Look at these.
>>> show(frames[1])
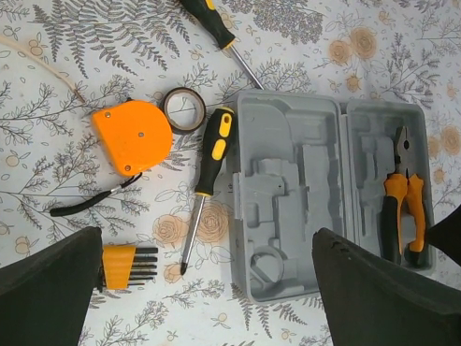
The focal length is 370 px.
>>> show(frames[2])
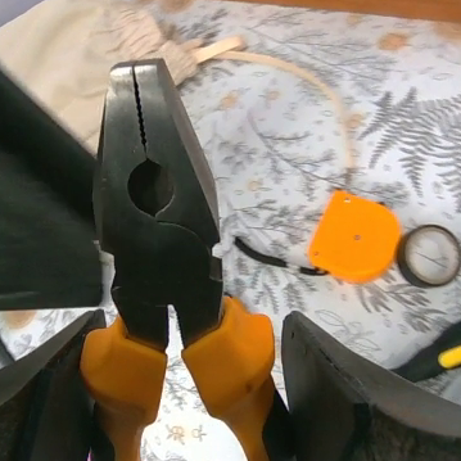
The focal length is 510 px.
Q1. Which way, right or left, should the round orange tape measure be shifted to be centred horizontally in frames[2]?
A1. left

